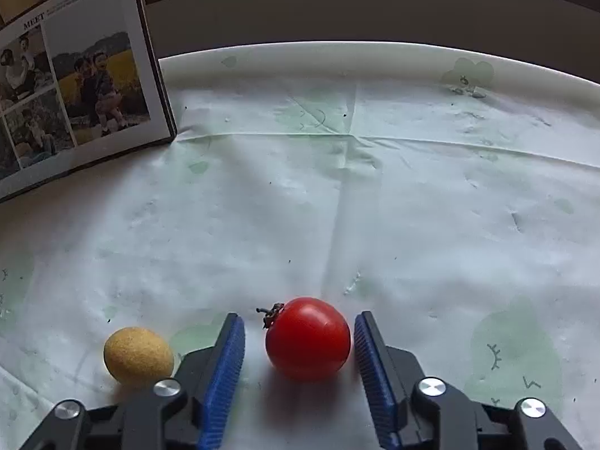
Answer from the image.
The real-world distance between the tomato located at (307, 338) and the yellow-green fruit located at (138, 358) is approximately 6 cm.
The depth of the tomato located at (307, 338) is 11 cm.
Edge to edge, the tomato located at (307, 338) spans 3 cm.
